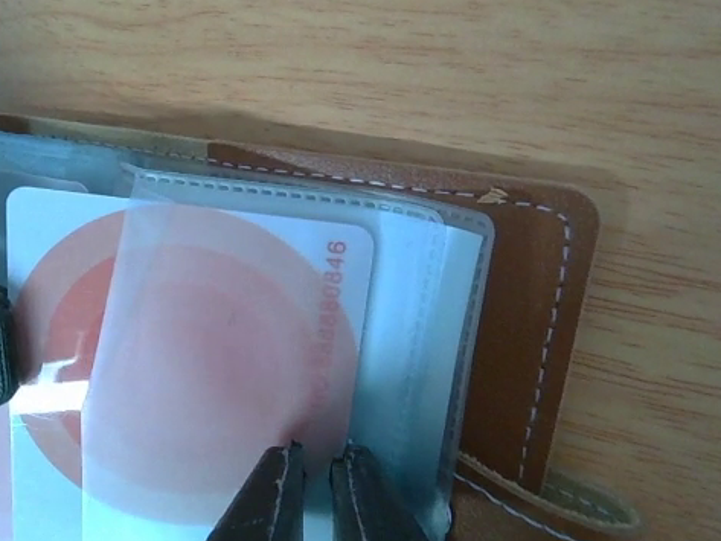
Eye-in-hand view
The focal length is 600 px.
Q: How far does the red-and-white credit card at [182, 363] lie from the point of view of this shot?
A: 9.1 centimetres.
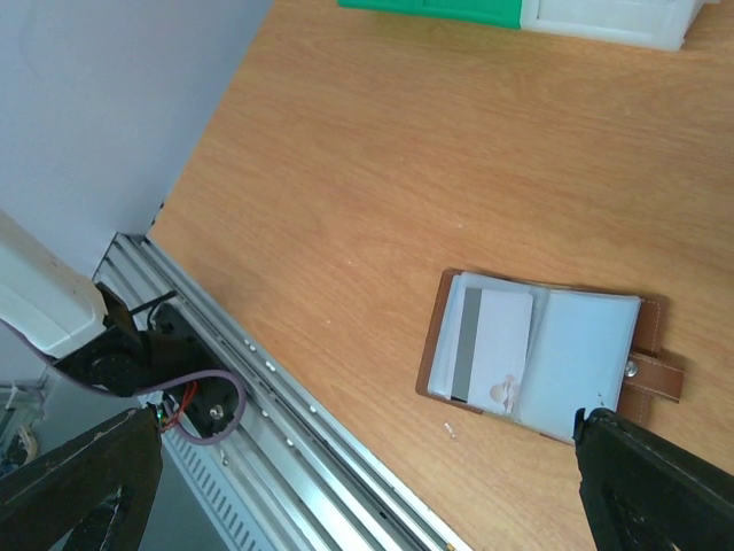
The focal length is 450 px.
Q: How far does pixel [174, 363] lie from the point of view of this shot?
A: 47.6 centimetres.
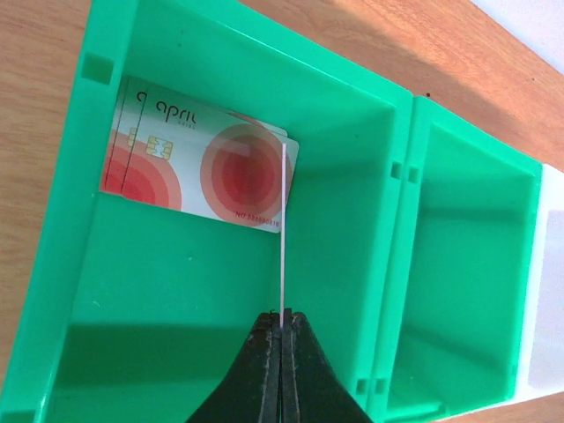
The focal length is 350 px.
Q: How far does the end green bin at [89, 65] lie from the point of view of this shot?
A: 8.7 centimetres.
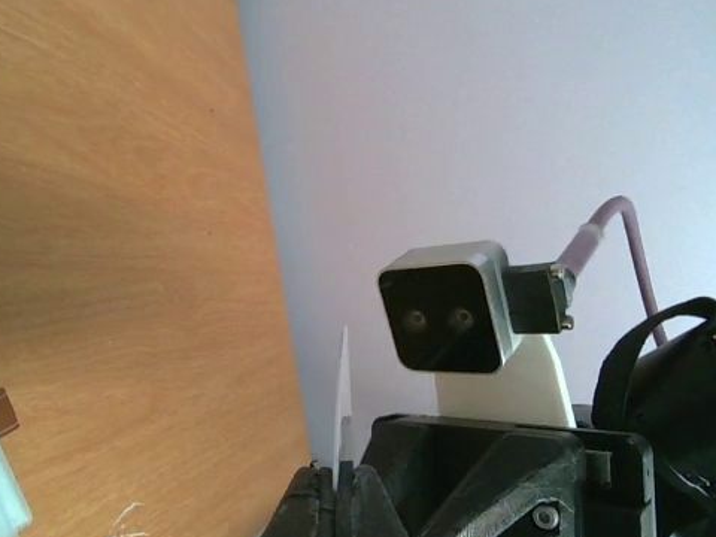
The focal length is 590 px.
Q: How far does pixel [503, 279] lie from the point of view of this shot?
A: 19.0 centimetres.
